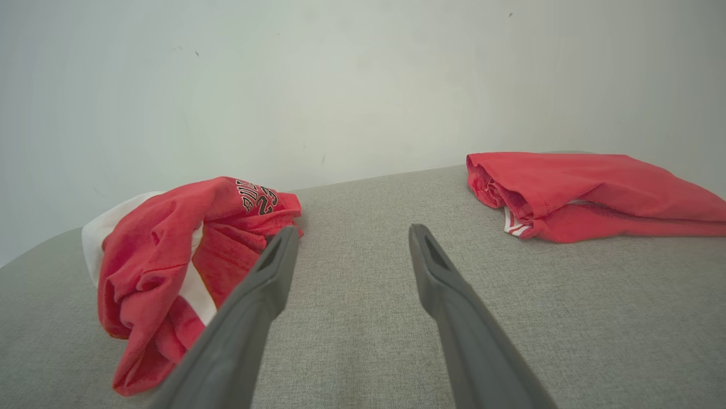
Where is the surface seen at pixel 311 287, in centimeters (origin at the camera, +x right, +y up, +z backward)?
(-4.8, -5.4, -24.1)

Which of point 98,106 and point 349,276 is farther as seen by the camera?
point 98,106

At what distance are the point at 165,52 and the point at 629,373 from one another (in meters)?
0.763

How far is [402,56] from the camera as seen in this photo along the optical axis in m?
0.498

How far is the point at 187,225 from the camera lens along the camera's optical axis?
182 millimetres

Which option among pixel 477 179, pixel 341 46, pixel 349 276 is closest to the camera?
pixel 349 276

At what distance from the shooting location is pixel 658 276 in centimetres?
19.8

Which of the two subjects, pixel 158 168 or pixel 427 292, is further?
pixel 158 168

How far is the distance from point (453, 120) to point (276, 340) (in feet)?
1.684

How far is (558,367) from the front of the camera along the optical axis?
0.161 meters

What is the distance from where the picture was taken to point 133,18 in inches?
18.78

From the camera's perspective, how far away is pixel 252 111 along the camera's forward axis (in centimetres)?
55.5

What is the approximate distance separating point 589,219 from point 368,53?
0.445 meters

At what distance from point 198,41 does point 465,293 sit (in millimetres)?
647

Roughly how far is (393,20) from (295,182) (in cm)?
36.3

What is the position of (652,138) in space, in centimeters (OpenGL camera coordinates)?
(59.1, 18.0, -54.5)

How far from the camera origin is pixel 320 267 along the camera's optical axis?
10.27 inches

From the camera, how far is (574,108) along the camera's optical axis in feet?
1.725

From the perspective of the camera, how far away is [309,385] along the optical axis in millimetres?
175

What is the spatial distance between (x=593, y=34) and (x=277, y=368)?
69.0 centimetres

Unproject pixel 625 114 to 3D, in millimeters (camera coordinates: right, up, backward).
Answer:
(512, 220, -526)

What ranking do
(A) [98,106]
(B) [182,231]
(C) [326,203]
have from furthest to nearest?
(A) [98,106], (C) [326,203], (B) [182,231]

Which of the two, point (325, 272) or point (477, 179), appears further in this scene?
point (477, 179)
